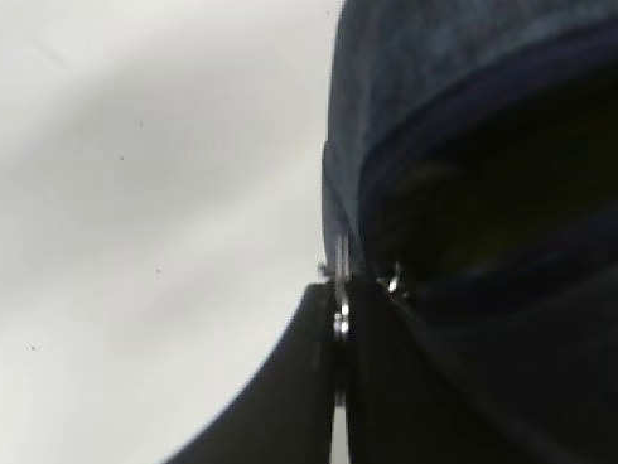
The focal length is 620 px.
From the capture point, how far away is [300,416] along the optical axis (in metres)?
0.077

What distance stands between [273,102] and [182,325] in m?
0.107

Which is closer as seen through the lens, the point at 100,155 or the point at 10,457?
the point at 10,457

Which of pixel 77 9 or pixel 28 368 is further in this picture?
pixel 77 9

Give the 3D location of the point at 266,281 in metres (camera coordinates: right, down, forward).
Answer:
(-0.015, 0.018, 0.231)

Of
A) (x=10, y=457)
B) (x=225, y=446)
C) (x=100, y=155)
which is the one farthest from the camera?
(x=100, y=155)

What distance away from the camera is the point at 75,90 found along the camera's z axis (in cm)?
28.1

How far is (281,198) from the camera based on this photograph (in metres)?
0.248

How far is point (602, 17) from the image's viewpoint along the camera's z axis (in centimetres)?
8.5

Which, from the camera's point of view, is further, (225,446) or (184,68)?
(184,68)

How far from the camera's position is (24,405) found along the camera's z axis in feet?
0.699

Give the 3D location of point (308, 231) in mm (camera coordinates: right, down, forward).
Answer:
(0, 0, 240)

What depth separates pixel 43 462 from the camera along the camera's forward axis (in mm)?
204

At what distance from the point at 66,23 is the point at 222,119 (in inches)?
3.93

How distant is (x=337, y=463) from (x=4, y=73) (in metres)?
0.223

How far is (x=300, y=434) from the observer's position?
2.86 inches

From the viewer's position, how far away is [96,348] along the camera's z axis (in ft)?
0.726

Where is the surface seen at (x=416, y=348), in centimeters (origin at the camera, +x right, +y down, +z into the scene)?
(1.6, 1.7, 9.2)

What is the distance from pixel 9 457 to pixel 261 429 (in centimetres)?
16.5

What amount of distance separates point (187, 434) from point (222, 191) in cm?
9.3

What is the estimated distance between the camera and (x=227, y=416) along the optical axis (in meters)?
0.078

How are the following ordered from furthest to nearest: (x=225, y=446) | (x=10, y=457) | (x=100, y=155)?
(x=100, y=155)
(x=10, y=457)
(x=225, y=446)

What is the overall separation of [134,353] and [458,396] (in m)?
0.160
